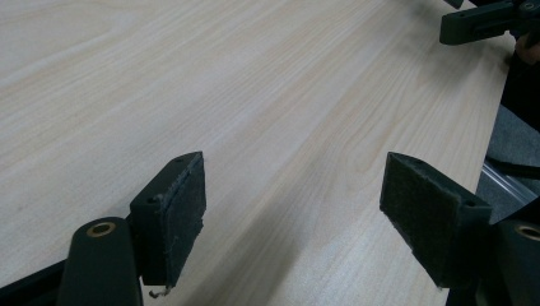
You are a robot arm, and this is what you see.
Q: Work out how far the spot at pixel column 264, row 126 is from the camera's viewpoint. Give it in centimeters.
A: 15.5 centimeters.
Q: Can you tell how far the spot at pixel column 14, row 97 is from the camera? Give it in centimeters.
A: 12.4 centimeters.
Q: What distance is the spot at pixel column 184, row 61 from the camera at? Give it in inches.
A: 6.3 inches.
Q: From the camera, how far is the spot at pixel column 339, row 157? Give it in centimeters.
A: 15.9 centimeters.
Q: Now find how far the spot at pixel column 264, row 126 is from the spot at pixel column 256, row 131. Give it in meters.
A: 0.006 meters.
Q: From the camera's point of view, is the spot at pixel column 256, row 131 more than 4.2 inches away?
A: Yes.
